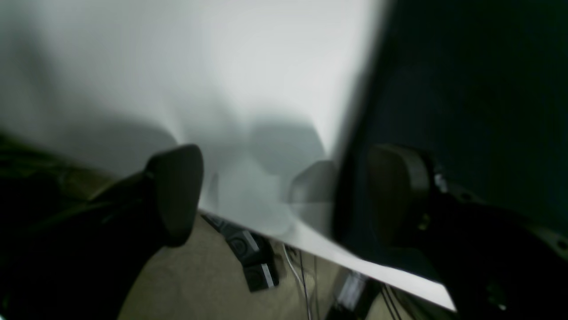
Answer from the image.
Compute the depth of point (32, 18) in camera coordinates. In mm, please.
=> 152
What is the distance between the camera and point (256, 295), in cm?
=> 78.3
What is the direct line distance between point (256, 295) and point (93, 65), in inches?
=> 31.6
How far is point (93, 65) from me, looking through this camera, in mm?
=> 152
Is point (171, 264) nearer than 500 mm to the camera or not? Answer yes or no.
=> no
